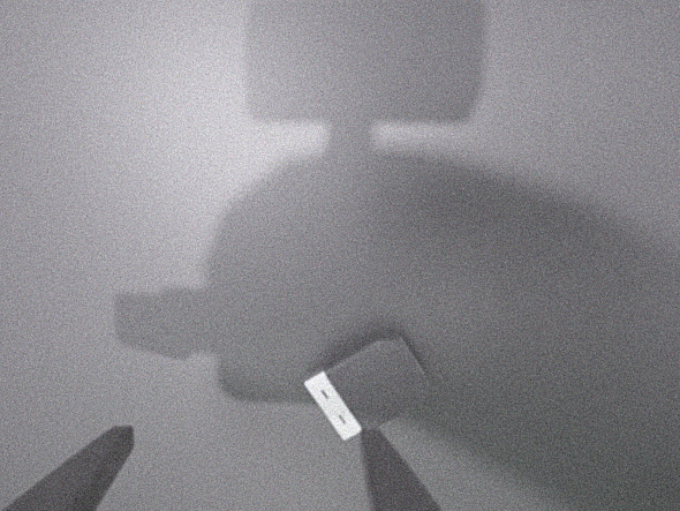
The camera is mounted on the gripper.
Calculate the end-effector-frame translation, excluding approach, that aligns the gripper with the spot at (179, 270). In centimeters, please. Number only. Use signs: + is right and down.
[-3.1, -3.7]

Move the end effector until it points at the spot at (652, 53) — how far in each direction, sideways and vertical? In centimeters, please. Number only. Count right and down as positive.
[12.8, -11.1]

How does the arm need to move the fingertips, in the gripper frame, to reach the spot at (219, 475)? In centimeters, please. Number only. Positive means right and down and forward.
[-1.9, 4.9, 5.2]

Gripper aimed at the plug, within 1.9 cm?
no

